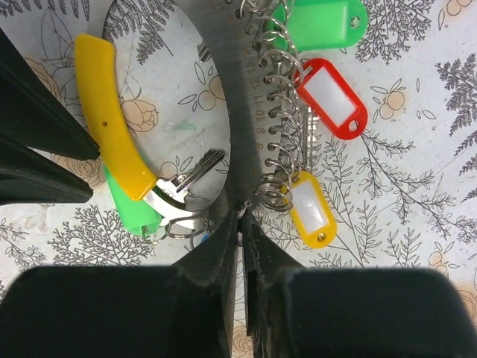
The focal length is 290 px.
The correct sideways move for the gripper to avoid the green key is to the left.
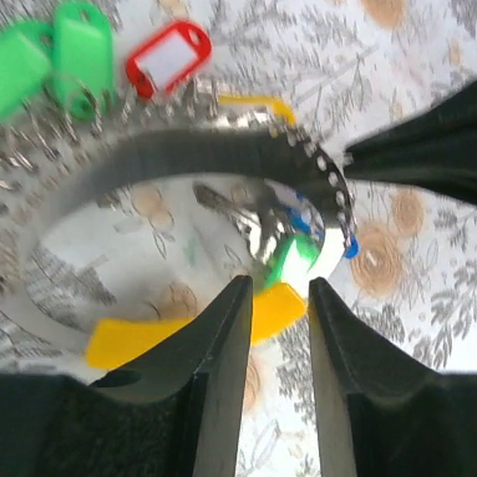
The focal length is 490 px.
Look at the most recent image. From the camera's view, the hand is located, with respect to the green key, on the right.
